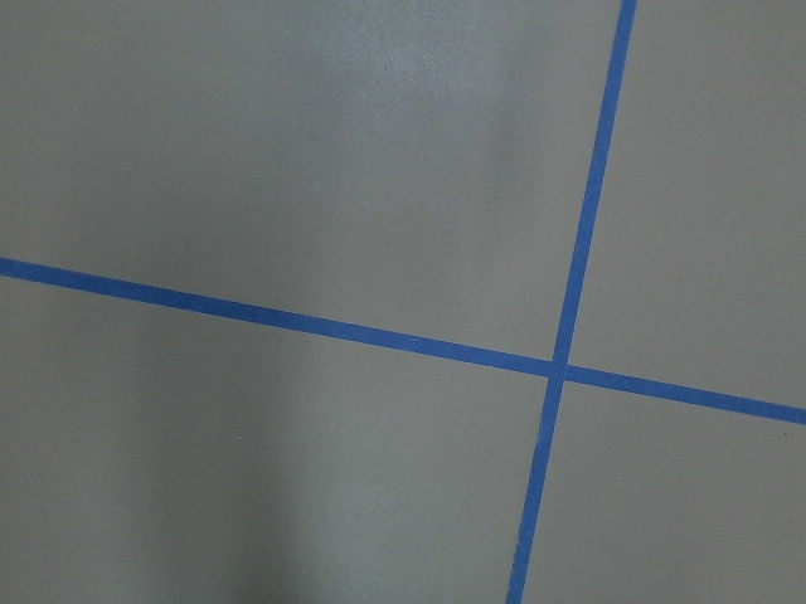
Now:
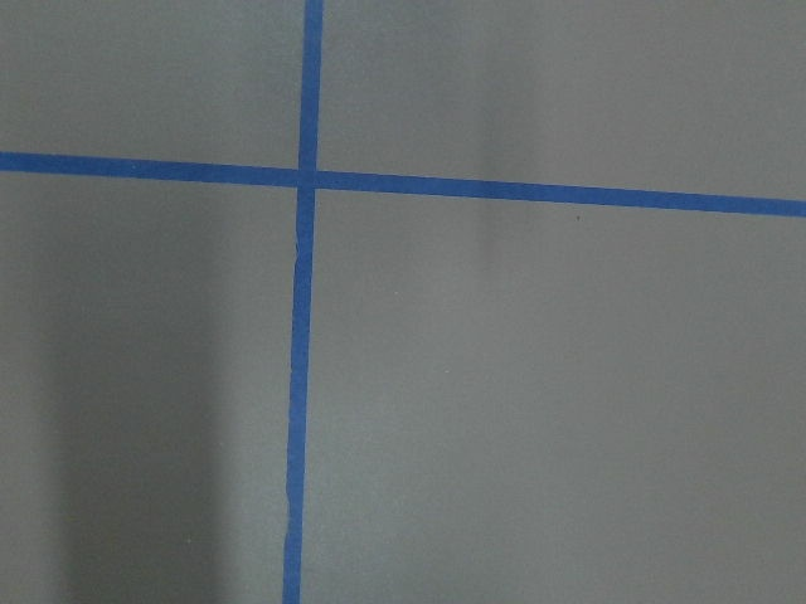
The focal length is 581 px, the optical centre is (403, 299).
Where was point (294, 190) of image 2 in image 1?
[545, 379]
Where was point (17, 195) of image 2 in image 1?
[309, 354]
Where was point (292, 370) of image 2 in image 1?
[517, 542]
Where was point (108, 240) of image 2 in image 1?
[379, 404]
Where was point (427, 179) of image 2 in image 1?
[660, 383]
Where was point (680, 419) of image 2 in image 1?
out of view
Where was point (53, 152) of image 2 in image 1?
[347, 321]
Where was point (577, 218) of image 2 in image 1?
[784, 434]
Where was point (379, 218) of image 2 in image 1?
[614, 413]
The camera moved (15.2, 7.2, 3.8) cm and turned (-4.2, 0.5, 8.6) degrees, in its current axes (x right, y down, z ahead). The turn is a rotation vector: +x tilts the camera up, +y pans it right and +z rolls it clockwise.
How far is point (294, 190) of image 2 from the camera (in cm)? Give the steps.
Match in image 1: (545, 379)
Lens distortion: small
Without the rotation = (545, 379) rotated by (4.2, -0.5, -8.6) degrees = (546, 314)
Parallax in x = 546 - 294 = 252 px
Pixels from centre = 546 - 403 = 143 px
Depth = (focal length * move right - pixels from centre * move ahead) / parallax = (581 * 15.2 - 143 * 3.8) / 252 = (8831.2 - 543.4) / 252 = 8287.8 / 252 = 32.9 cm
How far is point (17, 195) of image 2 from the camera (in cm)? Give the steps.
Match in image 1: (309, 354)
Lens distortion: small
Without the rotation = (309, 354) rotated by (4.2, -0.5, -8.6) degrees = (310, 325)
Parallax in x = 310 - 17 = 293 px
Pixels from centre = 310 - 403 = -93 px
Depth = (focal length * move right - pixels from centre * move ahead) / parallax = (581 * 15.2 - (-93) * 3.8) / 293 = (8831.2 - (-353.4)) / 293 = 9184.6 / 293 = 31.3 cm
